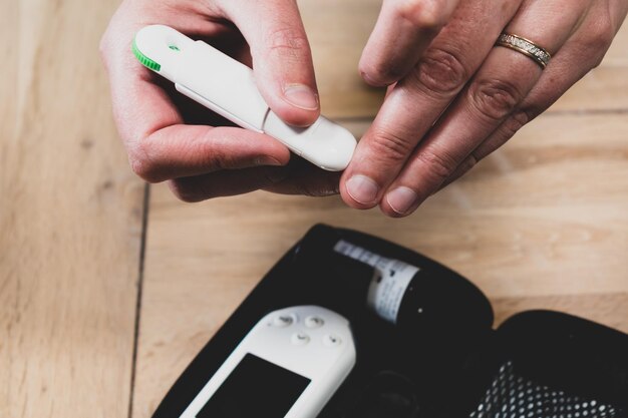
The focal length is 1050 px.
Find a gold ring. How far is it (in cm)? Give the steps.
Position in the image: (525, 48)
Endpoints: (500, 35), (549, 59)
Apparent size = √((549 - 500)² + (59 - 35)²) = 55 px
Real size ≈ 2.0 cm
Distance = focal length · real size / apparent size = 1050 · 2.0 / 55 = 38.2 cm
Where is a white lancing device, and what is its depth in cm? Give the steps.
Position in the image: (236, 95)
Endpoints: (135, 35), (348, 161)
Apparent size = √((348 - 135)² + (161 - 35)²) = 247 px
Real size ≈ 9.4 cm
Distance = focal length · real size / apparent size = 1050 · 9.4 / 247 = 40.0 cm
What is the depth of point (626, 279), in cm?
49.3
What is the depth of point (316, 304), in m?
0.460
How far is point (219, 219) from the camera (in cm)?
51.9
